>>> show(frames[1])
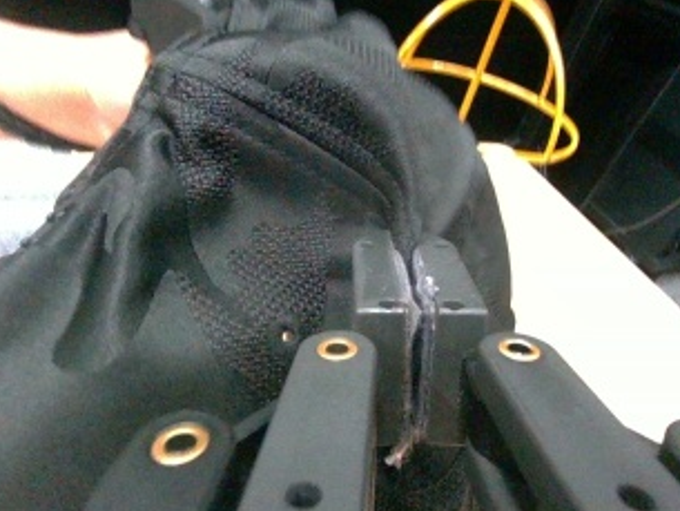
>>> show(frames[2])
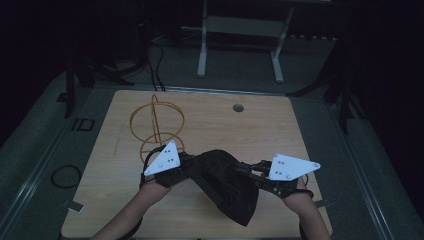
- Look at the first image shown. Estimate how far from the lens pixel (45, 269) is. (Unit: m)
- 0.116 meters
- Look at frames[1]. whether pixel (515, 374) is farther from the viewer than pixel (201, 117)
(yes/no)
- no
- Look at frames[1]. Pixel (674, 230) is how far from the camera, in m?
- 1.446 meters
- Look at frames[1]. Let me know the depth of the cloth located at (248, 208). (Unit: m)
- 0.119 meters
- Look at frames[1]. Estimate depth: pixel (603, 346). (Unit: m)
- 0.453 meters
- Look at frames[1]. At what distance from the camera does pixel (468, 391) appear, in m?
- 0.079 meters
